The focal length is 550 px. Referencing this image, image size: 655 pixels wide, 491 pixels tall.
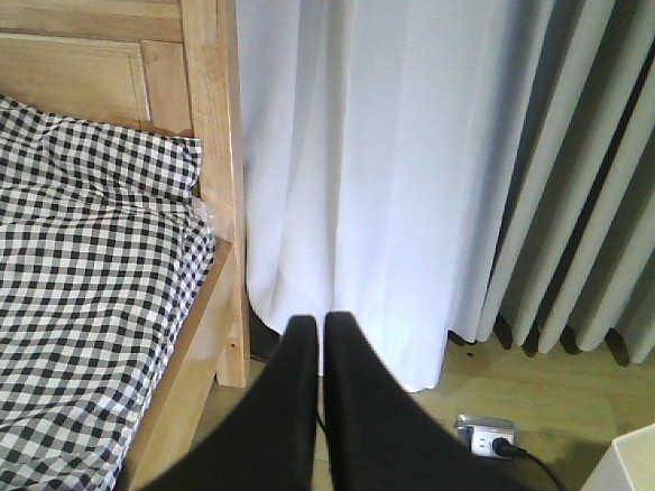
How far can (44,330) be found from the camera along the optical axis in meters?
0.647

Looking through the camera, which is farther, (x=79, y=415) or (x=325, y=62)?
(x=325, y=62)

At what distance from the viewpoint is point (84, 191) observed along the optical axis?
2.691 feet

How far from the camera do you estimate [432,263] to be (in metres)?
1.049

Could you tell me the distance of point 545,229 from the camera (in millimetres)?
1172

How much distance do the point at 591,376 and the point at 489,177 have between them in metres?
0.585

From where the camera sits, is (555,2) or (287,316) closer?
(555,2)

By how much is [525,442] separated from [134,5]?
109.0 centimetres

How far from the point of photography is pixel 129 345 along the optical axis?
64.5 centimetres

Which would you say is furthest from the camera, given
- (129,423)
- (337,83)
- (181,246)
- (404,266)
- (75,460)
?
(404,266)

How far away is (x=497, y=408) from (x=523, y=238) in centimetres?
38.2

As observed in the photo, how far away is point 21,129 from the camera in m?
0.826

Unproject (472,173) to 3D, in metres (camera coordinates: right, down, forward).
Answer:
(0.251, -0.125, 0.956)

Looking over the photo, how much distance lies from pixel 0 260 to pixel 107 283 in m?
0.137

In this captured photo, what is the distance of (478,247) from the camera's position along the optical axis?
46.14 inches

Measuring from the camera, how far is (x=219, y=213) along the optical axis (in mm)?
952

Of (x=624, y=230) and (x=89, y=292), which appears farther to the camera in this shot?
(x=624, y=230)

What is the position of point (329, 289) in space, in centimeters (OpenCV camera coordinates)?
(0.3, 8.5, 106.5)

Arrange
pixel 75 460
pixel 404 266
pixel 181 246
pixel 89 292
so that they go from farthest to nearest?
1. pixel 404 266
2. pixel 181 246
3. pixel 89 292
4. pixel 75 460

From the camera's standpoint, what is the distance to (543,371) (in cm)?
133.5

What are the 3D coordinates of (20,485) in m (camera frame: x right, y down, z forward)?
(-0.260, 0.204, 0.482)

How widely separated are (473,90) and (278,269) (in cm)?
47.8

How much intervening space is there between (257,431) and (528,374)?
4.473 feet
